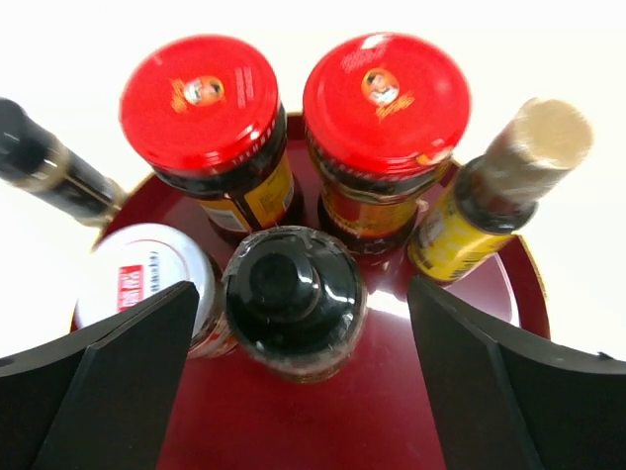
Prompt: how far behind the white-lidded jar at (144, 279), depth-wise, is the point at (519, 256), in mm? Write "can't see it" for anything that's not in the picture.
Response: Around 70 millimeters

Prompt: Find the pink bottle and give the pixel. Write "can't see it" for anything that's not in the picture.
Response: can't see it

